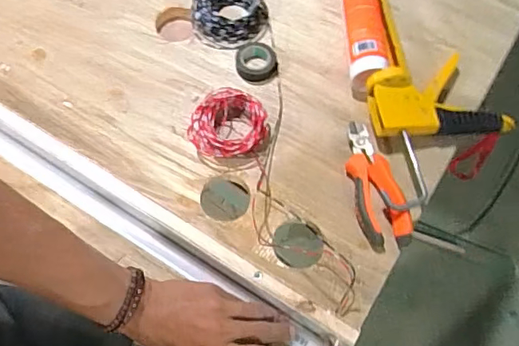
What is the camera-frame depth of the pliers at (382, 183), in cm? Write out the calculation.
Edges: (351, 122), (399, 246)
Physical size across the line of sight ≈ 15.0 cm
Size in pixels = sqrt((399 - 351)^2 + (246 - 122)^2) = 133 px
Focal length ≈ 490 px
Depth = focal length * physical size / size in pixels = 490 * 15.0 / 133 = 55.3 cm
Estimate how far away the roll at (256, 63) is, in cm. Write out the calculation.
Edges: (234, 63), (278, 63)
Physical size across the line of sight ≈ 5.6 cm
Size in pixels = 278 - 234 = 44 px
Depth = focal length * physical size / size in pixels = 490 * 5.6 / 44 = 62.4 cm
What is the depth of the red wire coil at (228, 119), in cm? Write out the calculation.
Edges: (187, 128), (270, 128)
Physical size across the line of sight ≈ 9.9 cm
Size in pixels = 270 - 187 = 83 px
Depth = focal length * physical size / size in pixels = 490 * 9.9 / 83 = 58.4 cm
